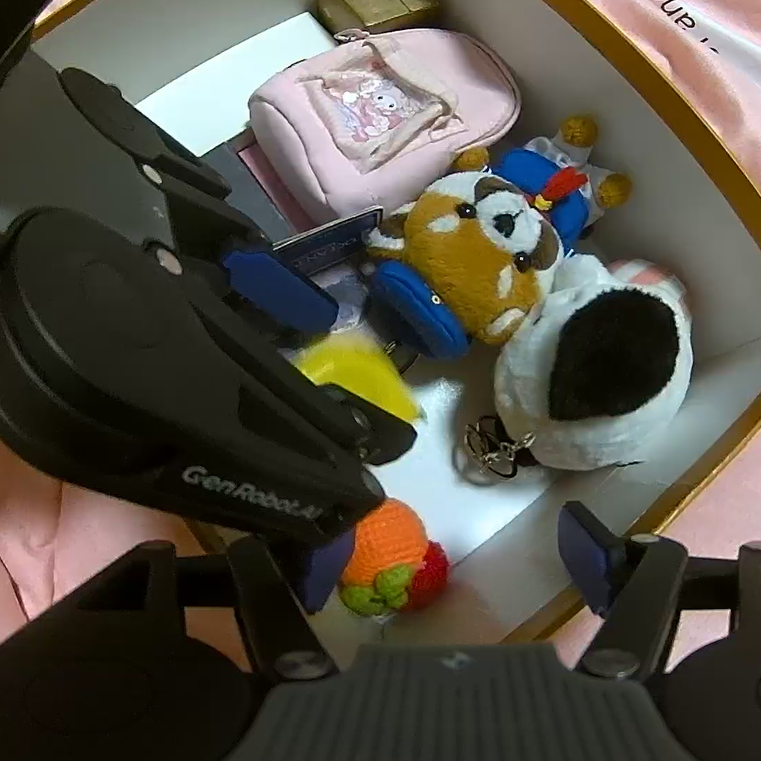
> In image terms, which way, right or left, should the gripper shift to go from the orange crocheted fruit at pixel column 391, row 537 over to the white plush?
Right.
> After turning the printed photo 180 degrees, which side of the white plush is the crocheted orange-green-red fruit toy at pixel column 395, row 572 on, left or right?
Right.
